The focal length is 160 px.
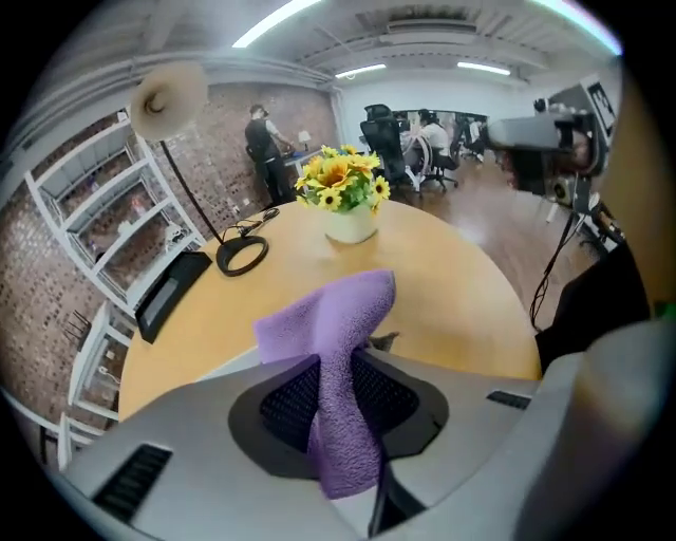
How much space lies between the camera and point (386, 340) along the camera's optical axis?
0.188m

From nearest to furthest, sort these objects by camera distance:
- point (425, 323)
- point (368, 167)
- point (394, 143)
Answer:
point (425, 323)
point (368, 167)
point (394, 143)

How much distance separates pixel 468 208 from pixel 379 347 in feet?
7.579

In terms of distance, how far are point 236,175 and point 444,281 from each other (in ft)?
9.243

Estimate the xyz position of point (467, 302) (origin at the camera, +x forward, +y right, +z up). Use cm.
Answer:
(19.3, 18.9, -5.1)

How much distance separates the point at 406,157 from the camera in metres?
1.393

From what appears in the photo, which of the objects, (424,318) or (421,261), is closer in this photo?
(424,318)

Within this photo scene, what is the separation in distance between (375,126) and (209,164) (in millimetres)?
2104

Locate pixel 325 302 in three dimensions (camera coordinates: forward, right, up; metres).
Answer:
(0.108, -0.008, -0.024)

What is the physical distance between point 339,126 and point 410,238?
5.709 metres

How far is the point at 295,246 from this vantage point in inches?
14.64

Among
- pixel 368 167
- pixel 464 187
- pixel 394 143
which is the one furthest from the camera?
pixel 464 187

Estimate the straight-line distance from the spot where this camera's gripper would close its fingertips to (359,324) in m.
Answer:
0.020

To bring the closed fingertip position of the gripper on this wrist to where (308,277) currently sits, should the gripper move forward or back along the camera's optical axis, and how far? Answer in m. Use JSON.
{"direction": "forward", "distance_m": 0.183}

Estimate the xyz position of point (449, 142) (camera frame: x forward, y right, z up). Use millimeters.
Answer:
(1611, 1561, 1765)

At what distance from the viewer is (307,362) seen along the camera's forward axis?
83 mm

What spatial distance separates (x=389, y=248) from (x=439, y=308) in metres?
0.145

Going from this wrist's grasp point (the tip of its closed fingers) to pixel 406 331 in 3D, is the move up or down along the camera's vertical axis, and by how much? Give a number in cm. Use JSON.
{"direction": "down", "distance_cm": 2.9}

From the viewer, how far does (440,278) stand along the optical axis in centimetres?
23.2

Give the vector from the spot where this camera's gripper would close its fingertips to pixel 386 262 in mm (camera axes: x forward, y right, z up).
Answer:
(169, 79, 63)

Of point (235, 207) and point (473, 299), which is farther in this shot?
point (235, 207)

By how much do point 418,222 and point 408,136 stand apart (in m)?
1.671

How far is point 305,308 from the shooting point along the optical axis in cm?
11.0

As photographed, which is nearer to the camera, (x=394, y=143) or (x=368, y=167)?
(x=368, y=167)

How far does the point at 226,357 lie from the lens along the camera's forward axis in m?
0.208

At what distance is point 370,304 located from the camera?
10.7cm

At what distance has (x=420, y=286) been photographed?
23.0 cm
